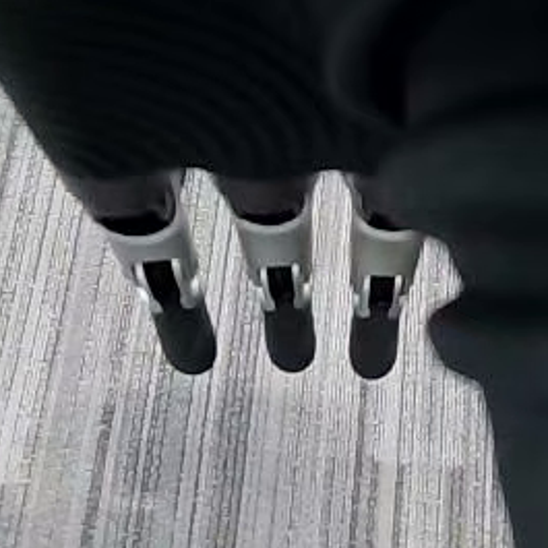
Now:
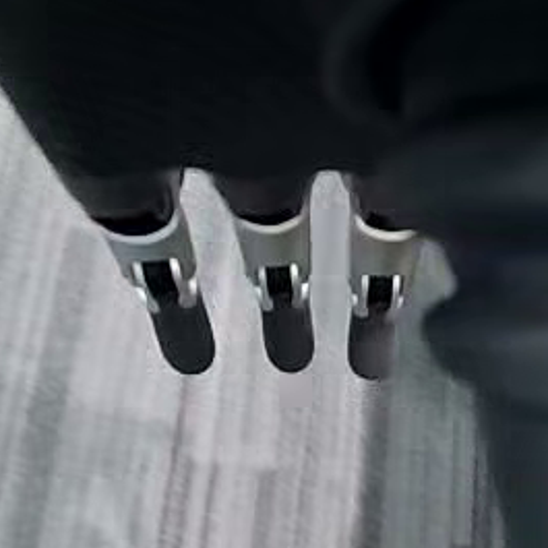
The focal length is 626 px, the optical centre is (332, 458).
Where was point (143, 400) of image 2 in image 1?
[325, 404]
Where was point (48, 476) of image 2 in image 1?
[238, 488]
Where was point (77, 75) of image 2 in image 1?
on the gripper
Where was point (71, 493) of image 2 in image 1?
[261, 503]
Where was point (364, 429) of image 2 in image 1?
out of view
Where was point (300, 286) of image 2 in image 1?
on the gripper
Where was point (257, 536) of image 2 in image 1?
[453, 540]
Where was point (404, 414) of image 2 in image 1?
out of view
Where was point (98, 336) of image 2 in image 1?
hidden
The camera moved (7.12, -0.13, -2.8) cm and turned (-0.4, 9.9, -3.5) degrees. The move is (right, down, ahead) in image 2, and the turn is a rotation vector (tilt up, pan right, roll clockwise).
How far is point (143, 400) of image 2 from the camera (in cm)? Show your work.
Match in image 1: (325, 404)
Lens distortion: small
Without the rotation = (325, 404) rotated by (0.4, -9.9, 3.5) degrees = (219, 395)
Parallax in x = 219 - 143 = 76 px
Pixels from centre = 219 - 332 = -113 px
Depth = (focal length × move right - pixels from centre × move ahead) / parallax = (626 × 7.12 - (-113) × (-2.8)) / 76 = (4457.12 - 316.4) / 76 = 4140.72 / 76 = 54.5 cm
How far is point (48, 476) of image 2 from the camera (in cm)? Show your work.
Match in image 1: (238, 488)
Lens distortion: small
Without the rotation = (238, 488) rotated by (0.4, -9.9, 3.5) degrees = (122, 475)
Parallax in x = 122 - 48 = 74 px
Pixels from centre = 122 - 332 = -210 px
Depth = (focal length × move right - pixels from centre × move ahead) / parallax = (626 × 7.12 - (-210) × (-2.8)) / 74 = (4457.12 - 588) / 74 = 3869.12 / 74 = 52.3 cm
